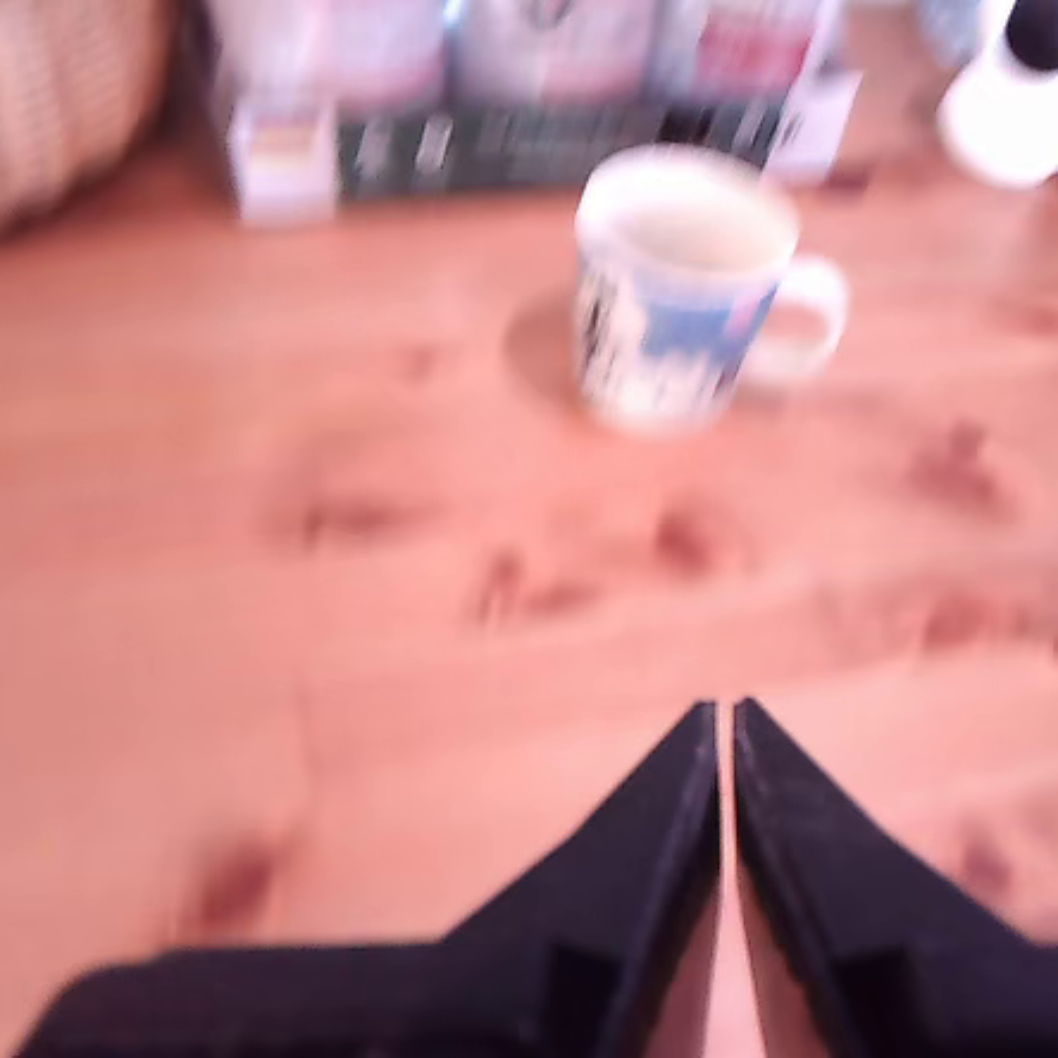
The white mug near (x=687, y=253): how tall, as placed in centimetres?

8 centimeters

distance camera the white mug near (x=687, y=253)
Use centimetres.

45 centimeters

